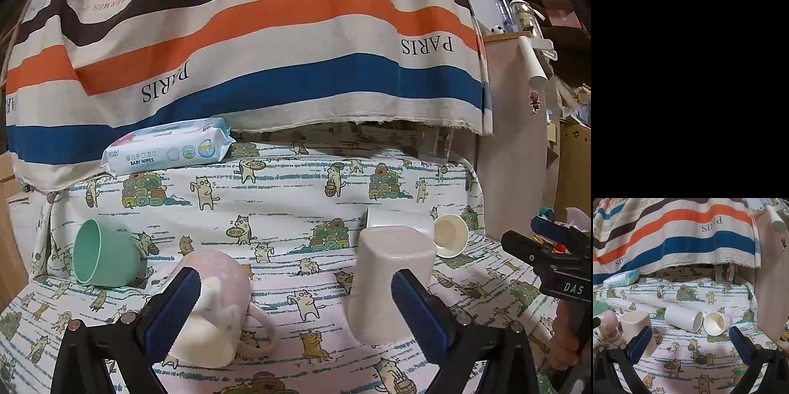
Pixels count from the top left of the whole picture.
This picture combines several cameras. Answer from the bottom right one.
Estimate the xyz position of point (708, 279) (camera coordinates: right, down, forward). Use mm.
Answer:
(86, -78, 433)

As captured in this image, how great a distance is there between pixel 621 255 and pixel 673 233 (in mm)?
372

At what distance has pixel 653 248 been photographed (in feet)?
1.141

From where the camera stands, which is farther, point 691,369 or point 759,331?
point 759,331

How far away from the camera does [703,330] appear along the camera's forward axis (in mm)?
317

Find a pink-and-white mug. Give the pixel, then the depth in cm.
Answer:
(717, 323), 34.4 cm

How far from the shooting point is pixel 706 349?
0.219 m

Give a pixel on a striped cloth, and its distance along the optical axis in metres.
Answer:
(675,235), 0.281 metres

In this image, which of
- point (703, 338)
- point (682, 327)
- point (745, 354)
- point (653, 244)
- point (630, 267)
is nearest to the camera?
point (745, 354)

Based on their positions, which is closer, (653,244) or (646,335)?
(646,335)

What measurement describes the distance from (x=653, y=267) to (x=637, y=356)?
395mm

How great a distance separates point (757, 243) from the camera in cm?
25.4

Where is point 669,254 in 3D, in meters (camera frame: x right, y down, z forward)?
(-0.076, -0.148, 0.299)

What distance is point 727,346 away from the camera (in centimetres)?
22.3

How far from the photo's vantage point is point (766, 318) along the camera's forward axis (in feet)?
0.872

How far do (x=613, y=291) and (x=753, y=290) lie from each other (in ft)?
2.266

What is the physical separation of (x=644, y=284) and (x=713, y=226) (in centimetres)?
36.4

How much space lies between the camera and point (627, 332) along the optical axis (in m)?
0.158

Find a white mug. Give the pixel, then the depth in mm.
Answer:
[683,317], 282 mm

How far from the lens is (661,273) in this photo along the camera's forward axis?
49.5 centimetres
